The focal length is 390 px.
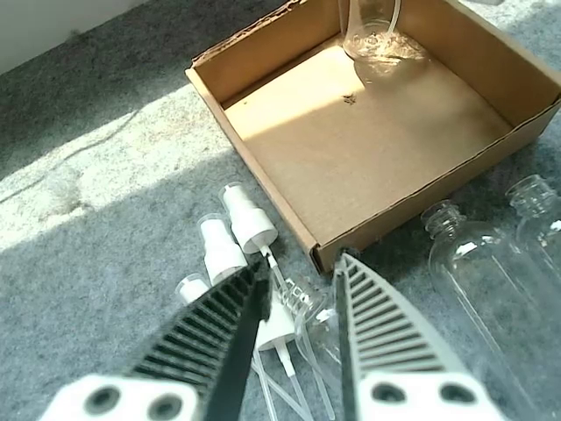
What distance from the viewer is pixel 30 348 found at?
0.796 ft

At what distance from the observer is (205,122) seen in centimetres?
28.6

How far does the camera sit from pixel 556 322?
18.9cm

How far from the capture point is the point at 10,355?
244mm

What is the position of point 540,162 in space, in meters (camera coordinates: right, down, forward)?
(0.145, -0.026, 0.221)

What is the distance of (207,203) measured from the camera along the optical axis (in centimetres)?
25.8

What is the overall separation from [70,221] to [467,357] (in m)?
0.258

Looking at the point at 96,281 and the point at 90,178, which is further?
the point at 90,178

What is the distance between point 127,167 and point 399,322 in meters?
0.237

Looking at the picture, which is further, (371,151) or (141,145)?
(141,145)

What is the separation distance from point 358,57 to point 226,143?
0.361ft

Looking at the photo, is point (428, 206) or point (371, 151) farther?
point (371, 151)

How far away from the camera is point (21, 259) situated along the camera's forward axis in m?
0.272

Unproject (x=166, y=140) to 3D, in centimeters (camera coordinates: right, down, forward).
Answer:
(-8.2, -5.0, 28.7)

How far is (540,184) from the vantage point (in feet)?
0.642

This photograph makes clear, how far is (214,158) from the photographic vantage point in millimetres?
271

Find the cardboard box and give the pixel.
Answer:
(264, 53)

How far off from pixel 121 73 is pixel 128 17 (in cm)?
6.7
